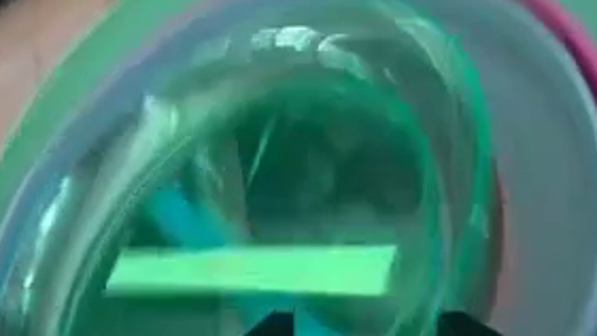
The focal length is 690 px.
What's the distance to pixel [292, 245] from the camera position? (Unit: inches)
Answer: 7.4 inches
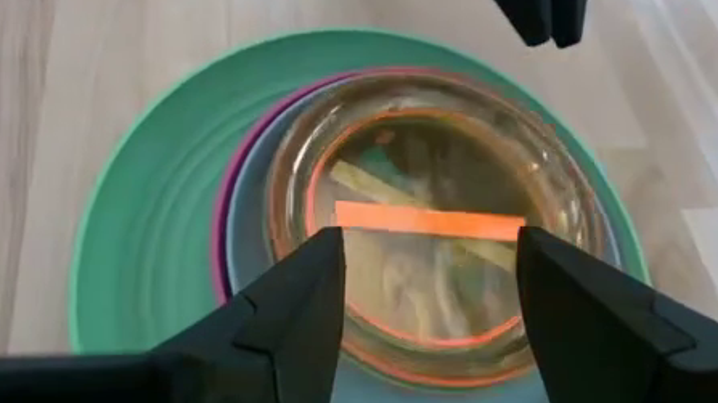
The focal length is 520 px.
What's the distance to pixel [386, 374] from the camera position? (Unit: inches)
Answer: 7.5 inches
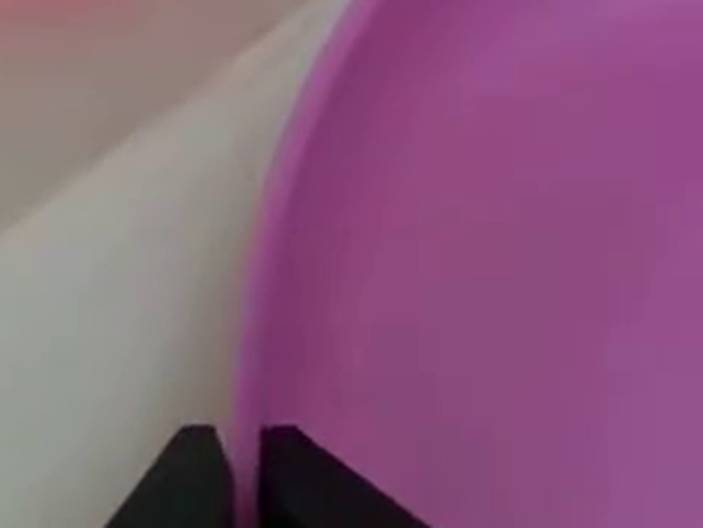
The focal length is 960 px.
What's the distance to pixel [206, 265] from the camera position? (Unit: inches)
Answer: 6.2 inches
